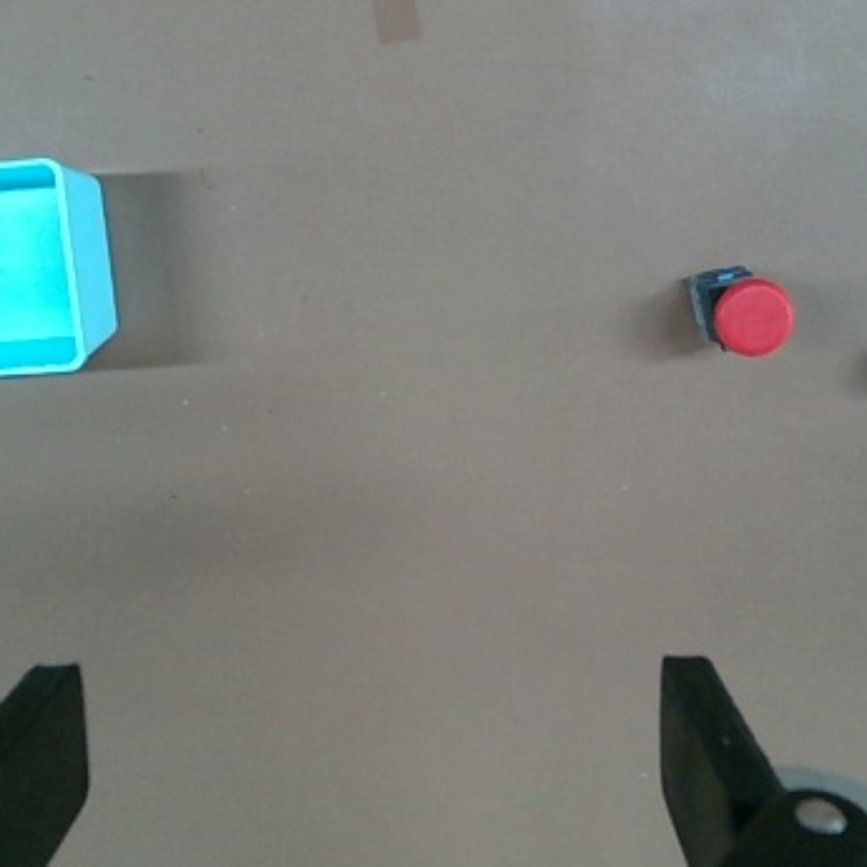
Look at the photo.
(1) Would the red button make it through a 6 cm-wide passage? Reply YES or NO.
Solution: YES
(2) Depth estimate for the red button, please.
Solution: 47.7 cm
